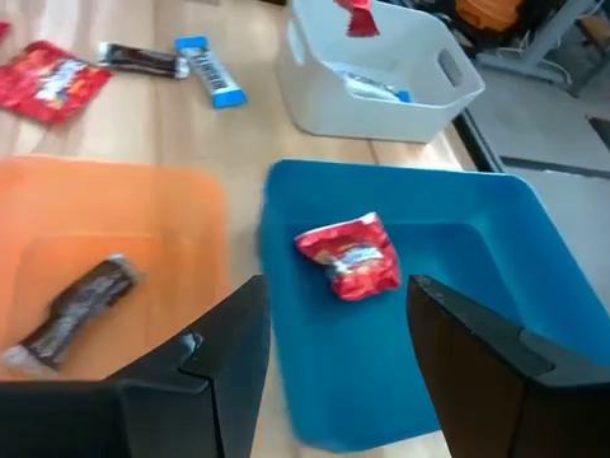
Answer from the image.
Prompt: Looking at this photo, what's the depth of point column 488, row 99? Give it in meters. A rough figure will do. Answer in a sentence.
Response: Point column 488, row 99 lies at roughly 2.36 m from the camera.

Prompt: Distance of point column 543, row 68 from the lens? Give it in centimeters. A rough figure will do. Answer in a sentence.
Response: The distance between the lens and point column 543, row 68 is 272 cm.

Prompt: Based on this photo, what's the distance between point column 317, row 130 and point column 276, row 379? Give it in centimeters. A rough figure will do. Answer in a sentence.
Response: Between point column 317, row 130 and point column 276, row 379, the distance is 24 cm.

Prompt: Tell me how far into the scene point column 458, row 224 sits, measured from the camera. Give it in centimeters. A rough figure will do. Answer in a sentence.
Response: The distance from the camera to point column 458, row 224 is 41 cm.

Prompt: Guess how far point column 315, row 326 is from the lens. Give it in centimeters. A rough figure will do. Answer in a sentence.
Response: Point column 315, row 326 has a depth from the camera of 30 cm.

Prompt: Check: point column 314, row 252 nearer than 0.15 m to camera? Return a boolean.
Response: false

